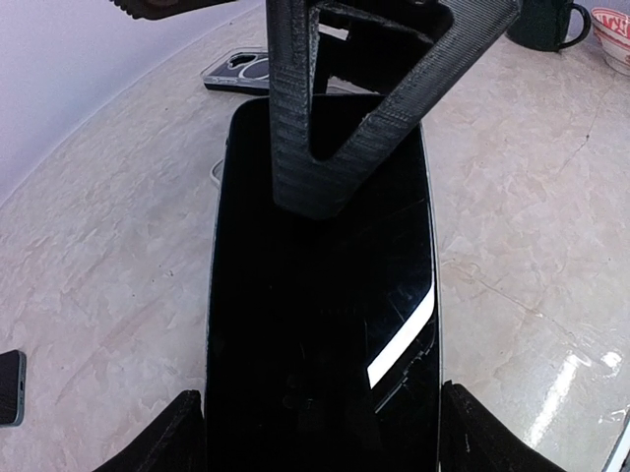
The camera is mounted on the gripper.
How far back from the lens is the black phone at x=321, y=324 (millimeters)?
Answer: 97 mm
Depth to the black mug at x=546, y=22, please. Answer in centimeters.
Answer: 28.2 cm
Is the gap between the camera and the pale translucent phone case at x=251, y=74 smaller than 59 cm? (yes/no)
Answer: Yes
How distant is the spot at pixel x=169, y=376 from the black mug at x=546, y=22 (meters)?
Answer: 0.495 m
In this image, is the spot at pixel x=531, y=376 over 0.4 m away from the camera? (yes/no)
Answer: No
